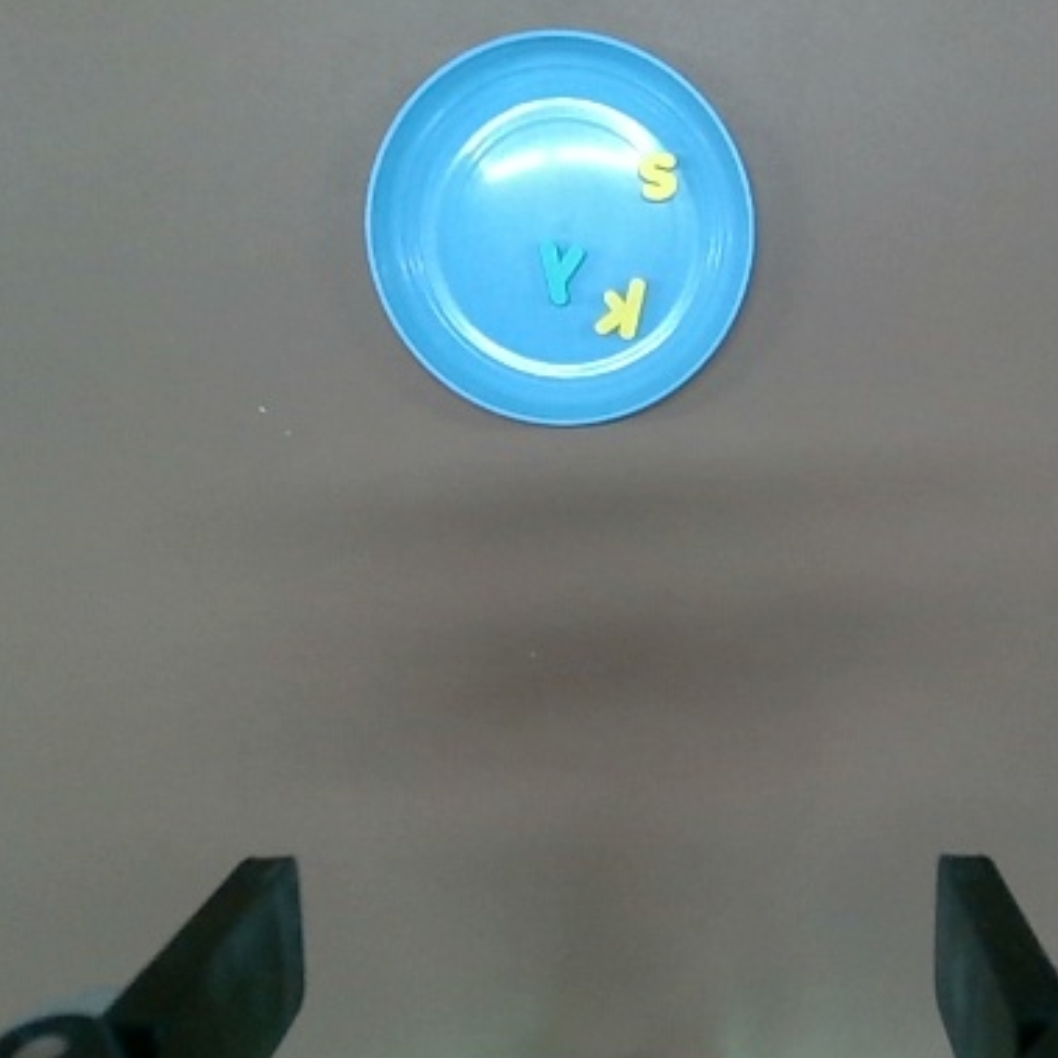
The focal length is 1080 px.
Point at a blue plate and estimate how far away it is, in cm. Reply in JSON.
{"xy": [561, 215], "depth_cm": 56.5}
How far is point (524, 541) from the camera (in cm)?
61.0
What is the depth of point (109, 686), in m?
0.620
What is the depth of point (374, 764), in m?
0.636
